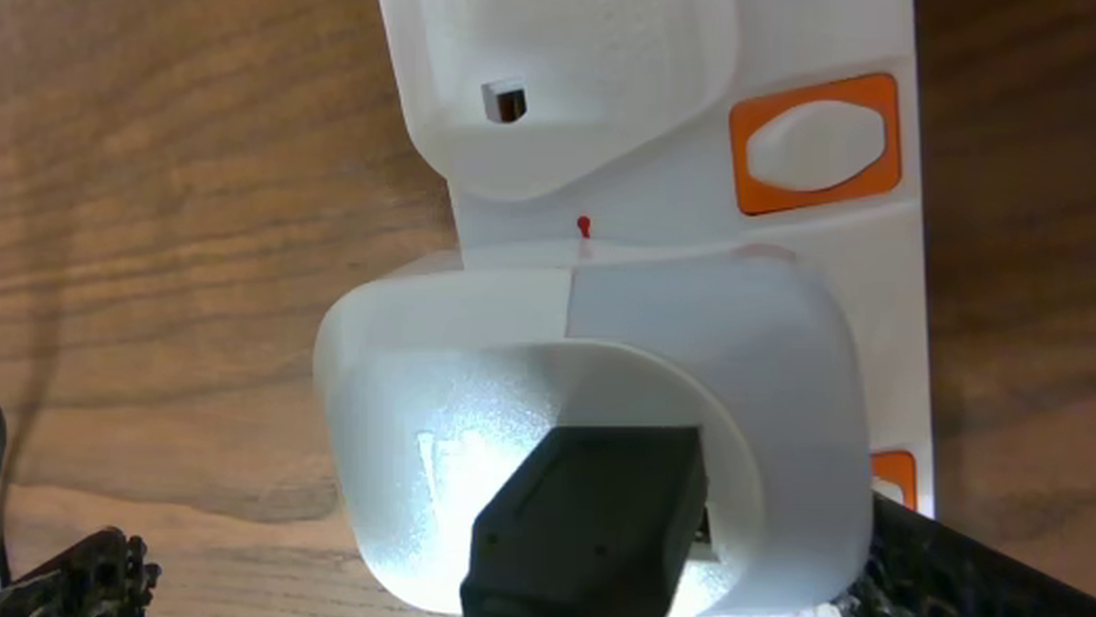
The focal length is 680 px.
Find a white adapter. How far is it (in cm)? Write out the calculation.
Pixel: (658, 87)
Edges: (328, 316), (924, 316)
Size in pixels = 924 - 328 = 596 px
Physical size ≈ 8.2 cm
Distance from the camera = focal length · physical size / size in pixels = 680 · 8.2 / 596 = 9.4 cm
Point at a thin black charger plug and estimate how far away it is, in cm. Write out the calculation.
Pixel: (588, 521)
Edges: (473, 532), (670, 600)
Size in pixels = √((670 - 473)² + (600 - 532)²) = 208 px
Physical size ≈ 1.6 cm
Distance from the camera = focal length · physical size / size in pixels = 680 · 1.6 / 208 = 5.2 cm
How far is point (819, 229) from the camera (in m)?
0.091
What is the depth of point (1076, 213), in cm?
9.9
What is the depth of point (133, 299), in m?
0.176
